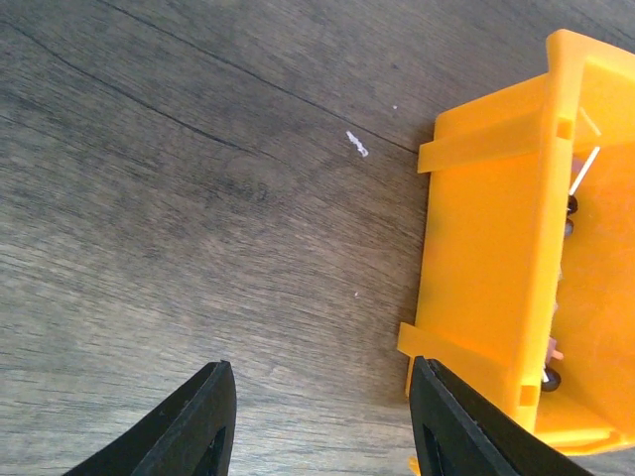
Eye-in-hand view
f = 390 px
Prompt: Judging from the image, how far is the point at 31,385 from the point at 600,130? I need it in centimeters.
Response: I'd say 27.4 centimeters.

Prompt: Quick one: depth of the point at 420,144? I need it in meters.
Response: Looks like 0.201 meters.

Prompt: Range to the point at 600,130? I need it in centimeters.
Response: Its depth is about 19.2 centimeters.

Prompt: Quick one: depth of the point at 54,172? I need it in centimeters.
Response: 14.2 centimeters or so.

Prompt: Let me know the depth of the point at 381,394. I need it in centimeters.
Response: Depth: 19.7 centimeters.

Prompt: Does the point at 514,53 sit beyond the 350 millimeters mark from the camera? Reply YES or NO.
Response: NO

